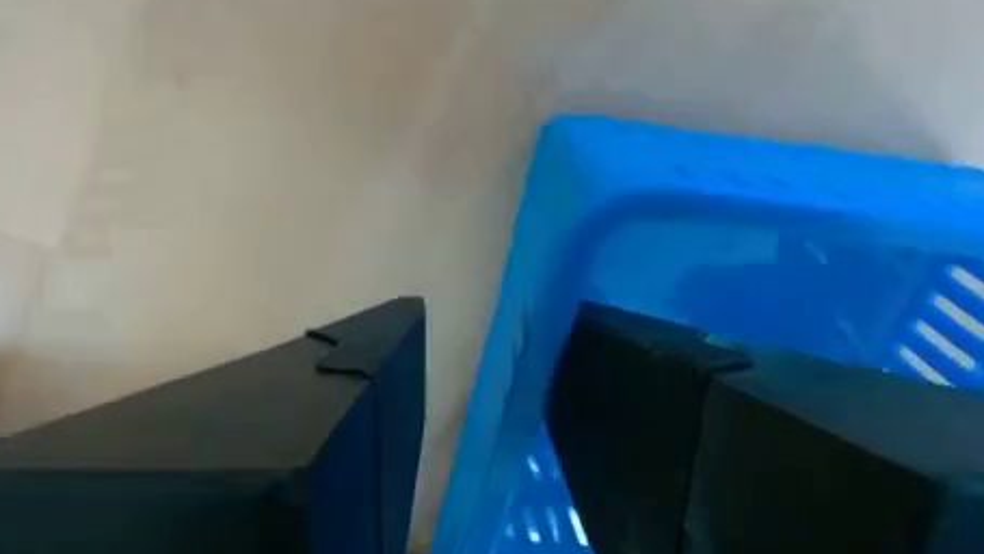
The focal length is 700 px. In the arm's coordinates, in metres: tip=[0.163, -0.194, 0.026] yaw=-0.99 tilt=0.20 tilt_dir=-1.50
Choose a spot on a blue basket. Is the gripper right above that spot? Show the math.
Blue basket: pixel (889, 265)
Where the gripper would land: (420, 221)
Error right in the picture ≈ 0.088 m
Error up in the picture ≈ -0.004 m
Picture right, in the arm's axes = (cos(yaw), sin(yaw)) = (cos(-0.99), sin(-0.99)) = (0.549, -0.836)
Picture up, in the arm's axes = (-sin(yaw), cos(yaw)) = (0.836, 0.549)
Move = error right × picture right + error up × picture up = 0.088 × (0.549, -0.836) + (-0.004) × (0.836, 0.549) = (0.045, -0.076) m
Goal = tip + move = (0.163, -0.194) + (0.045, -0.076) = (0.208, -0.270) m
Length of the move = √(0.045² + (-0.076)²) = 0.088 m
Lined up (within 0.02 m)? 0.088 ≥ 0.02, so no
